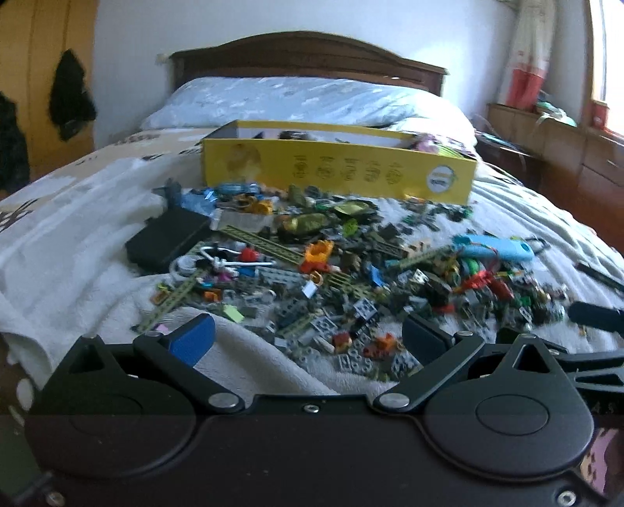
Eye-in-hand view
Need depth of the spot at [103, 126] from the camera. [cm] Tell me briefly.

The spot at [103, 126] appears at a camera distance of 201cm.

Check whether the distance from the camera to the spot at [415, 306] is below 40cm.

Yep

how far between the spot at [103, 126] and the spot at [371, 302]
[cm] Answer in a sentence.

The direct distance between the spot at [103, 126] and the spot at [371, 302] works out to 289cm.

Quick one: depth of the spot at [395, 55]? [cm] Answer in a sentence.

The distance between the lens and the spot at [395, 55] is 180cm.

Identify whichever of the spot at [443, 101] and the spot at [348, 345] lies farther from the camera. Answer in a sentence.

Of the spot at [443, 101] and the spot at [348, 345], the more distant from the viewpoint is the spot at [443, 101].

Looking at this photo, would you say the spot at [371, 302] is nearer to the camera than the spot at [410, 22]?

Yep

how far is the spot at [443, 101] from the spot at [410, 22] in real life
[cm] Answer in a sentence.

As the crow flies, the spot at [410, 22] to the spot at [443, 101] is 91cm.

